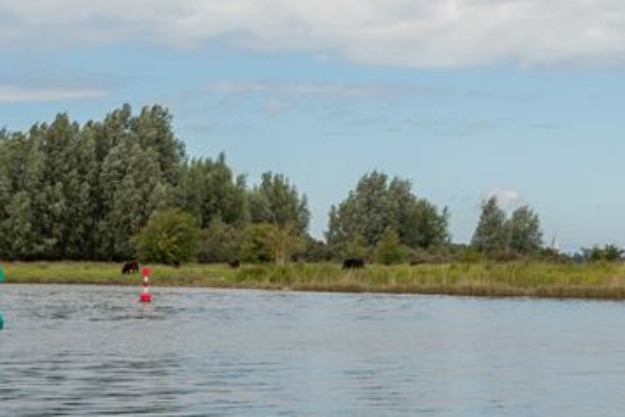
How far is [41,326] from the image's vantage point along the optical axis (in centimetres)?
5432

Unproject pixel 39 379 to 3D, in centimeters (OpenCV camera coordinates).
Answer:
(-630, 394, 3229)

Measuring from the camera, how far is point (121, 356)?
3951 centimetres

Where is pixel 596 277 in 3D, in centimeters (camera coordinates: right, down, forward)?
(1568, 387, 8016)

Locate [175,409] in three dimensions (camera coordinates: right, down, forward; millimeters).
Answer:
(-2553, 3758, 26375)

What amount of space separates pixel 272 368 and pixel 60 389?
727 cm

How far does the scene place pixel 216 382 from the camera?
31797 millimetres

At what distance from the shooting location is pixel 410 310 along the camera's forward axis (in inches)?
2738

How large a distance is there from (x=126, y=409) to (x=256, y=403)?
2624 mm

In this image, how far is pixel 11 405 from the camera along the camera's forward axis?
87.4 feet

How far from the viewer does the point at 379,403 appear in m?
27.9

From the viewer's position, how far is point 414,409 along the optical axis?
1068 inches

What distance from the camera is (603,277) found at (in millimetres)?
79614

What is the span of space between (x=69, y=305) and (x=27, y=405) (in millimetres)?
49445

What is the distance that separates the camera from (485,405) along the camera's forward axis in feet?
91.6

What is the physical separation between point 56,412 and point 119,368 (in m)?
9.91

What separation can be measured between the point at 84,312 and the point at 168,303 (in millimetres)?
11455
